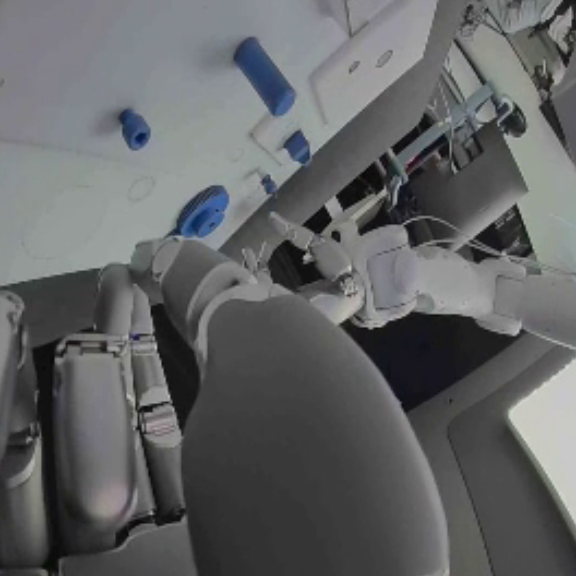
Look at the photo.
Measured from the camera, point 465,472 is 210.0 centimetres away.
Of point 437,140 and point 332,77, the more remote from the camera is point 437,140.
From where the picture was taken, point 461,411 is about 249.3 centimetres away.
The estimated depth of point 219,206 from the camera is 29.7 centimetres.
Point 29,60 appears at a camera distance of 6.5 centimetres.
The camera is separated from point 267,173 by 34.6 centimetres.
